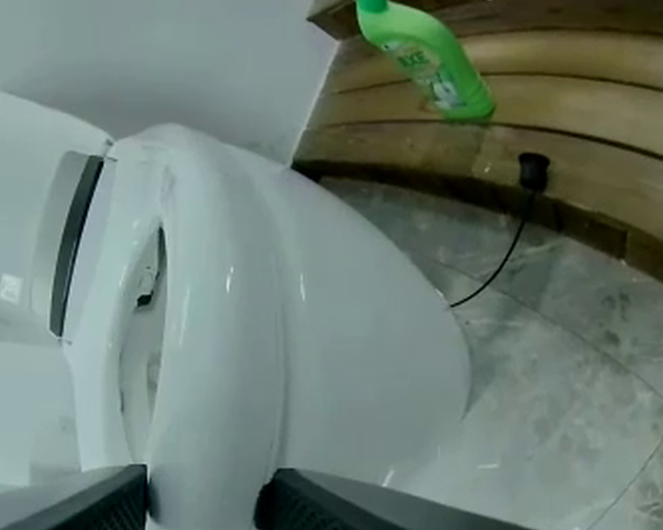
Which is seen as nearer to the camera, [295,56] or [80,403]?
[80,403]

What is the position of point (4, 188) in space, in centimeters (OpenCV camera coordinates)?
(-50.4, -16.6, 30.7)

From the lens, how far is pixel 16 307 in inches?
13.17

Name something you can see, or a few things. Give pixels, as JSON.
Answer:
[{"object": "seat", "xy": [216, 347]}]

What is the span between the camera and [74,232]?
0.322 metres

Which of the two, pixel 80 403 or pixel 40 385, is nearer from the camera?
pixel 80 403

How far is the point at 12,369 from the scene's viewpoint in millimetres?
432

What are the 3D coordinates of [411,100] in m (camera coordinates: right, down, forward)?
(0.139, -0.262, 0.502)

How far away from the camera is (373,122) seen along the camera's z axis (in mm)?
555

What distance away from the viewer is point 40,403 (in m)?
0.491

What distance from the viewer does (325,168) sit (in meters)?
0.672

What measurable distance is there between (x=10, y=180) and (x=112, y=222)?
0.242 meters

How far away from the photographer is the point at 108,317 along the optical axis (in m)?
0.305

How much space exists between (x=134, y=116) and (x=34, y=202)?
26.3 cm

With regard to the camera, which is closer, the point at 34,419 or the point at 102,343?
the point at 102,343

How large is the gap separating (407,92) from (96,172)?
496 millimetres

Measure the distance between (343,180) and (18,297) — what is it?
704 mm

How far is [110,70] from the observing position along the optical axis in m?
0.446
